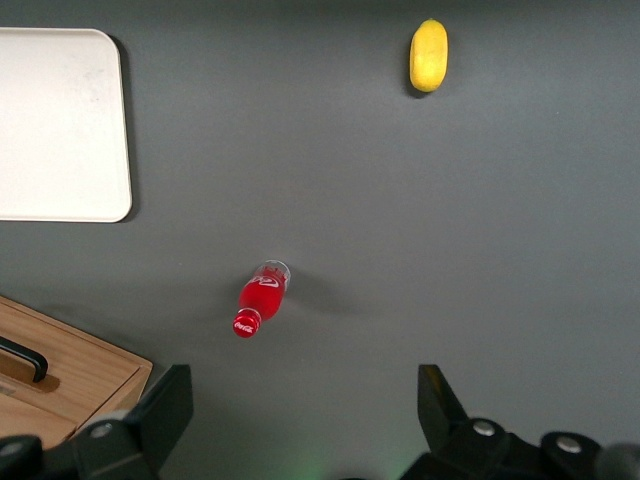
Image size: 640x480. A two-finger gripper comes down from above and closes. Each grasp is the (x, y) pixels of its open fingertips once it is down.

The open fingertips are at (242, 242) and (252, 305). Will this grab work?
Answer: No

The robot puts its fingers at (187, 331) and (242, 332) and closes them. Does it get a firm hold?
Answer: No

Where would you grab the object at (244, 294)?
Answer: [[222, 312], [279, 315]]

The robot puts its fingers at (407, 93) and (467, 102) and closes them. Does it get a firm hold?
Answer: No

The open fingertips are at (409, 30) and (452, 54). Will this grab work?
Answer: Yes

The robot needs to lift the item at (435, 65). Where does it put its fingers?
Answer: [[401, 57], [451, 57]]

